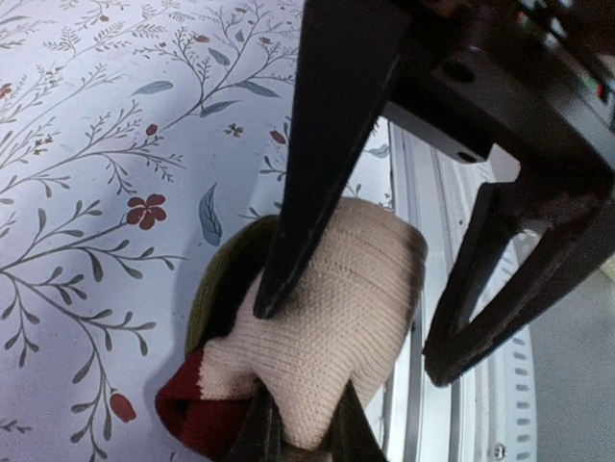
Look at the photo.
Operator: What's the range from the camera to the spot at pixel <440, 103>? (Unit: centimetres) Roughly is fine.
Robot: About 10 cm
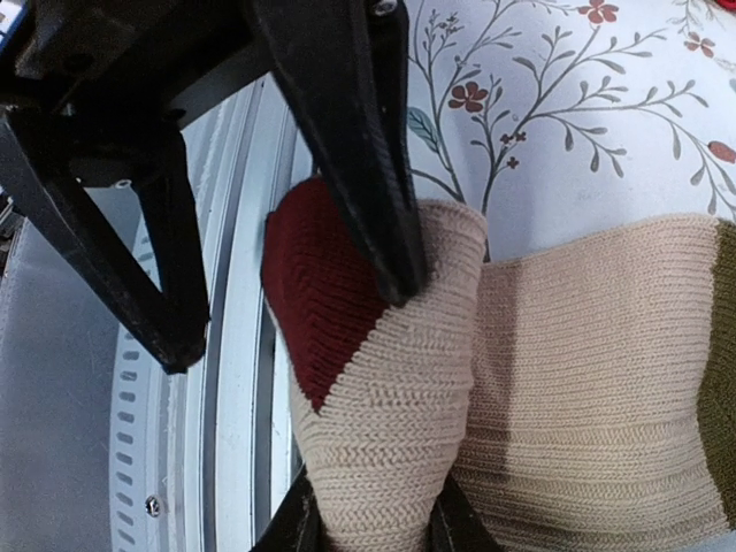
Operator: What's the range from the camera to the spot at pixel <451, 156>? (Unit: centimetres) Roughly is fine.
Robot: About 13 cm
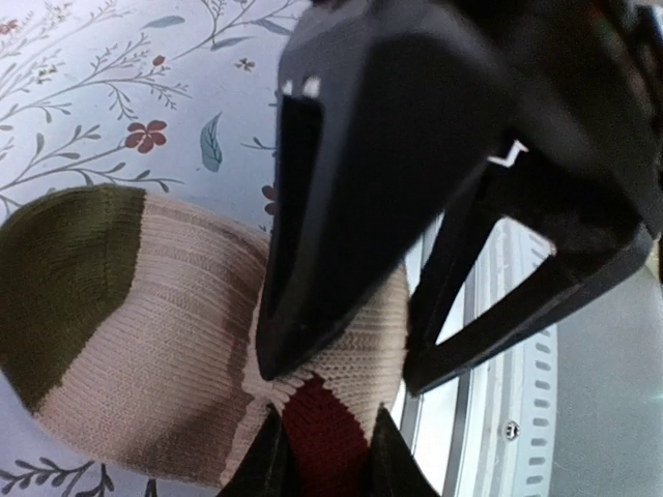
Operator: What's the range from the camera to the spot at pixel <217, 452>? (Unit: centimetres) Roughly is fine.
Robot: About 9 cm
